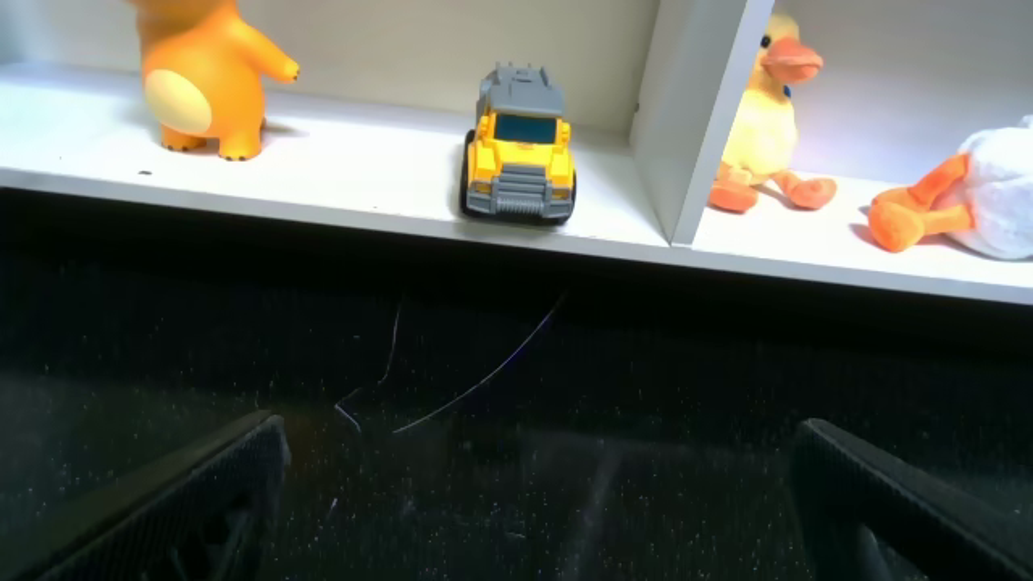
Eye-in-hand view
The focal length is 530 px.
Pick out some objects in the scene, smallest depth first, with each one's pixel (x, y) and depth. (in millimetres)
yellow toy truck: [517, 158], 265 mm
orange dinosaur figurine: [204, 66], 291 mm
white plush toy: [982, 197], 308 mm
yellow duck plush: [764, 134], 339 mm

